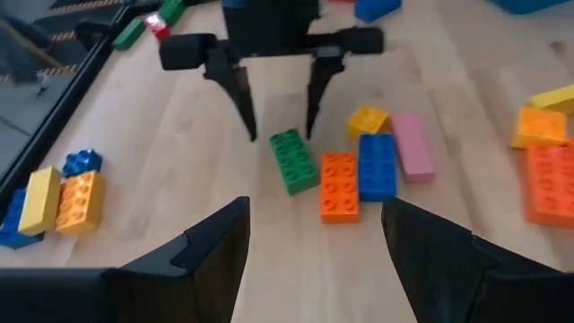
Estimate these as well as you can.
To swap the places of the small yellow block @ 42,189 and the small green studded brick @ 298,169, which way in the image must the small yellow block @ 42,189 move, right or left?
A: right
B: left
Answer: A
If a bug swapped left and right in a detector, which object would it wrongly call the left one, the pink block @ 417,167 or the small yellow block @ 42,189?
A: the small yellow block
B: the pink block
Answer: B
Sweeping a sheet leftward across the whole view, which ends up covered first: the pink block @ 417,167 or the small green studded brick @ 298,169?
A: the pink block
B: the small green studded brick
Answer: A
